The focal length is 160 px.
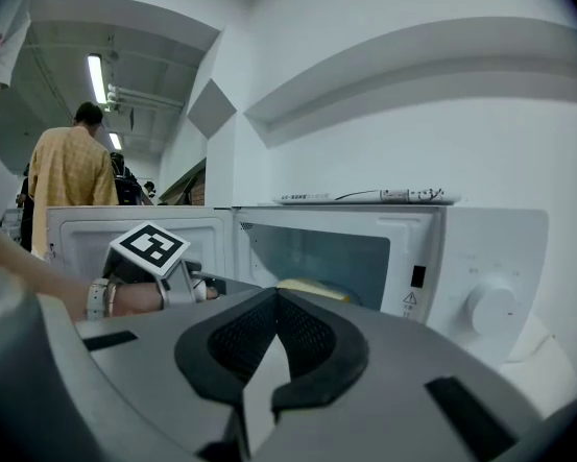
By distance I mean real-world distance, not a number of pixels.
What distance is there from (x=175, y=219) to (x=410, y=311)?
14.24 inches

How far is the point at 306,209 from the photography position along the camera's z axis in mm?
211

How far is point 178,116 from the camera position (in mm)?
2068

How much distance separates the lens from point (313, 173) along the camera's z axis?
0.591m

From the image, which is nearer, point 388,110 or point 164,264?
point 164,264

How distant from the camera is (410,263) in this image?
13.7 cm

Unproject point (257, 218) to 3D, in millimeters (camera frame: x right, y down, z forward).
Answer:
(-58, -23, 285)

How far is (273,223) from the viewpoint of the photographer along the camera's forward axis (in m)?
0.257

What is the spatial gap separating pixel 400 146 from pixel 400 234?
1.341 feet

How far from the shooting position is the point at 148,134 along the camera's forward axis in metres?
2.921

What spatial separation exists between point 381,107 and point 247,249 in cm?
59.3

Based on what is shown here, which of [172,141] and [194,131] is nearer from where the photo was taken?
[194,131]

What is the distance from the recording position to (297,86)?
0.450m

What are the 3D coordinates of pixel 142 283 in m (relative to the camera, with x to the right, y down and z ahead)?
(-0.148, 0.057, 0.123)

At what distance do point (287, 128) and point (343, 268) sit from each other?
64.6 centimetres

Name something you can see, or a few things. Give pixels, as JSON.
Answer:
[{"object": "microwave", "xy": [491, 252]}]

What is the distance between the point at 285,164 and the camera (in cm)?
68.3
